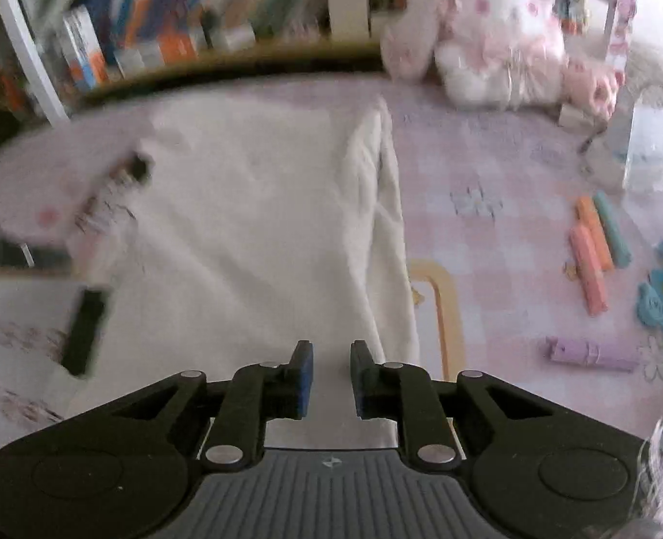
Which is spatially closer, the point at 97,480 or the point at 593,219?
the point at 97,480

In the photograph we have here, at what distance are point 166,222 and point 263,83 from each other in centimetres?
28.9

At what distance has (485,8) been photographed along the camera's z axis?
0.286 metres

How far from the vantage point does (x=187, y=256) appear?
239mm

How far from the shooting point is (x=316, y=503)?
0.155 feet

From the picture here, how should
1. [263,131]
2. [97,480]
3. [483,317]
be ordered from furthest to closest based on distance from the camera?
[263,131], [483,317], [97,480]

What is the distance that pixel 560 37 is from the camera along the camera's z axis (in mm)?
292

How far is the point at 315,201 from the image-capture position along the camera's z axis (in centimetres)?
23.0

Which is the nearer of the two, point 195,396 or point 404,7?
point 195,396

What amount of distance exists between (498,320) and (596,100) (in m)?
0.308

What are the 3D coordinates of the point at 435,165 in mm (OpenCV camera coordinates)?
(94, -93, 307)

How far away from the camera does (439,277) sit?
0.779ft

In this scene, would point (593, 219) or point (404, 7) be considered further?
point (404, 7)

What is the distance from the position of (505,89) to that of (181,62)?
45.9cm

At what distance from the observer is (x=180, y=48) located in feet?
1.450

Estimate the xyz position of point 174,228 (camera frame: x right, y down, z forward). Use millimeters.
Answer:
(-119, -31, 255)

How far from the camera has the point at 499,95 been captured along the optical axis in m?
0.330

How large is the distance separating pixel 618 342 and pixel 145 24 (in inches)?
28.97

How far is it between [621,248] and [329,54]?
424 millimetres

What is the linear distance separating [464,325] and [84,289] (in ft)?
0.966

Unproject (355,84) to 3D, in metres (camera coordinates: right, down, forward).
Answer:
(0.031, -0.234, 0.416)

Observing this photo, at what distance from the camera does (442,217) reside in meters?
0.269

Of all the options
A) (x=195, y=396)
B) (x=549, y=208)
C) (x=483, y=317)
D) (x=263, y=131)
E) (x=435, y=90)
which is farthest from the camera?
(x=435, y=90)
